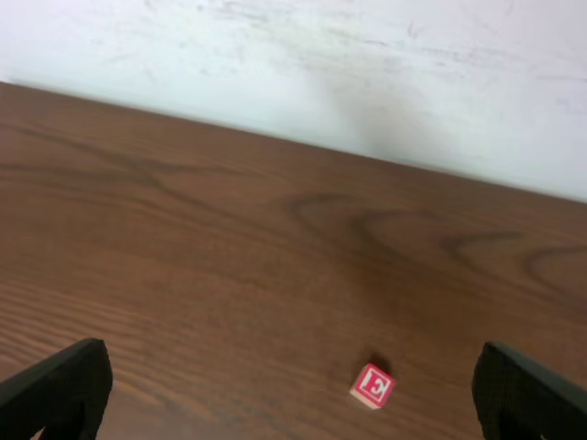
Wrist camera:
Q: What's the depth to the red-faced cube?
1) 56.0 cm
2) 83.1 cm
3) 37.7 cm
4) 25.4 cm
A: 3)
Q: Planning a pinch grasp: is the red-faced cube narrower than the 7.4 cm finger gap?
1) Yes
2) No
A: 1)
